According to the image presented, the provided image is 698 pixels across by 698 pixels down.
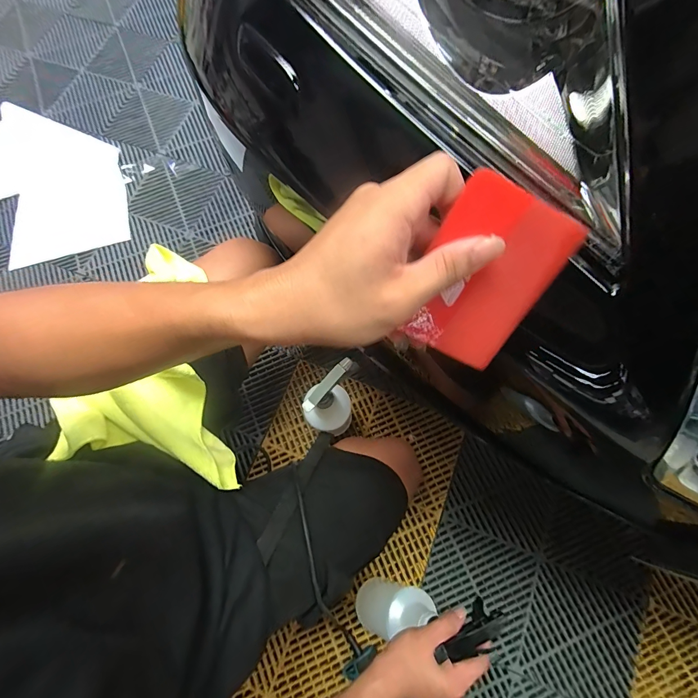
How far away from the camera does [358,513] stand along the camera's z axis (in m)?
0.556

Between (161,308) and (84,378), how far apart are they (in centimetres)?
9.5

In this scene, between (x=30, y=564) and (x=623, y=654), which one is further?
(x=623, y=654)

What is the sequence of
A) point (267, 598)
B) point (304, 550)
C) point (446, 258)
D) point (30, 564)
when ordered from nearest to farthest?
1. point (446, 258)
2. point (30, 564)
3. point (267, 598)
4. point (304, 550)

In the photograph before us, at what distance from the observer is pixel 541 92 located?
232 millimetres

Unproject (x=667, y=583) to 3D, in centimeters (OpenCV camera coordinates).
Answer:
(60.3, 44.4, 70.1)

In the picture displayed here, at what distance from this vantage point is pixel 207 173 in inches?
39.73

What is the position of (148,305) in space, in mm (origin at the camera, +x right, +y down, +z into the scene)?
(-127, -28, 233)

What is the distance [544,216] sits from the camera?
206 millimetres

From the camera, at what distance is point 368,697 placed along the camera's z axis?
0.411 meters

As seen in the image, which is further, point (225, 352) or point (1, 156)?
point (1, 156)

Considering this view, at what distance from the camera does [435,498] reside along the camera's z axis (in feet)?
2.451

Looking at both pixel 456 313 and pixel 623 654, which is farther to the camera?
pixel 623 654

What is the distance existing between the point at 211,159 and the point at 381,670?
115.1 centimetres

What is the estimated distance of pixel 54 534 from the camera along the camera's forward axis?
0.251 metres

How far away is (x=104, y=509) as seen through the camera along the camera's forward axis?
0.310 m

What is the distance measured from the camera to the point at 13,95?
3.602 ft

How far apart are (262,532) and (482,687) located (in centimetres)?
54.5

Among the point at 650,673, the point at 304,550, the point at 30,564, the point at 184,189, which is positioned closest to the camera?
the point at 30,564

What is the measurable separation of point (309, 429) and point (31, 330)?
603 mm

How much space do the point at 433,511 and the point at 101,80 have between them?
148.2 centimetres

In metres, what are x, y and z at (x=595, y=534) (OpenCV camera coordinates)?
(0.476, 0.359, 0.716)

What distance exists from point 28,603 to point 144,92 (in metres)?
1.326
